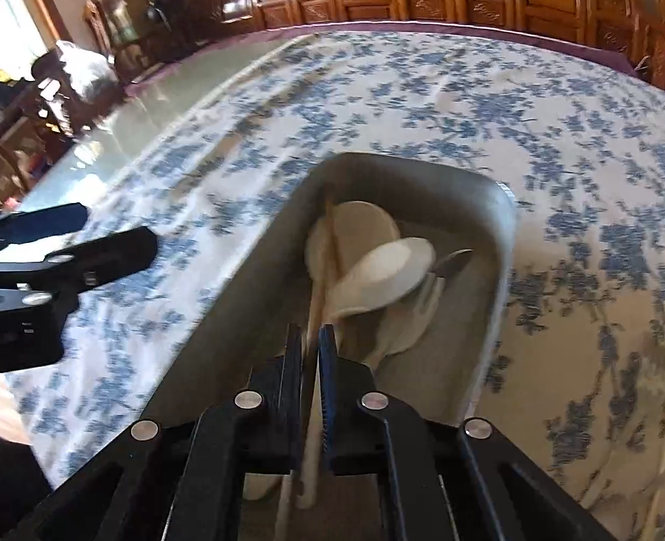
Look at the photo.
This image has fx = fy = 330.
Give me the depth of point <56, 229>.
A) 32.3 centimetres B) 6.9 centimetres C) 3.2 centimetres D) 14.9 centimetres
D)
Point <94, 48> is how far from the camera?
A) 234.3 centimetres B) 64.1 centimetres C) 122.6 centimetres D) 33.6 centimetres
C)
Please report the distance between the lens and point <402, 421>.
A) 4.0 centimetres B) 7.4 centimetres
B)
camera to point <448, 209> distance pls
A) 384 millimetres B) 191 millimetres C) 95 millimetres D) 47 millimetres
B)
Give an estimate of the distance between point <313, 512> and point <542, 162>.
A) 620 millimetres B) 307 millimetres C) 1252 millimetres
B)
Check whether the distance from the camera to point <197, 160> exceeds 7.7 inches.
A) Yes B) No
A)
